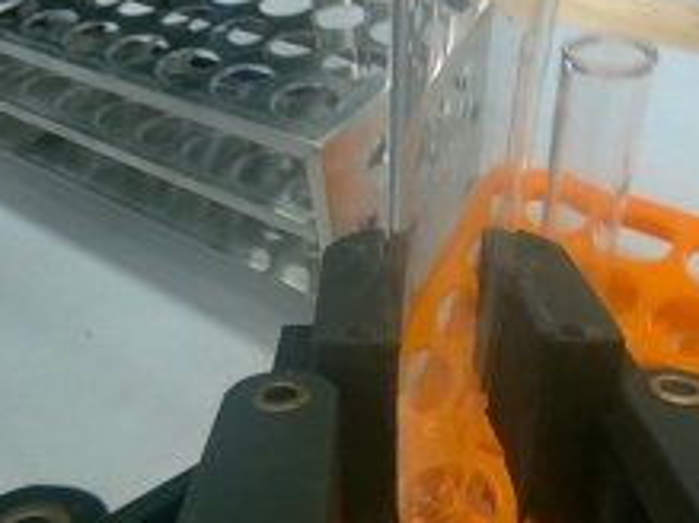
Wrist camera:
[request] Depth to the point at x=317, y=186, please. In inches, please. Number only.
[reply] 7.3
[request] Quick one: depth of the point at x=285, y=68, in inches? Number only.
[reply] 8.2
[request] Range to the point at x=36, y=371, in inches? Number only.
[reply] 9.1
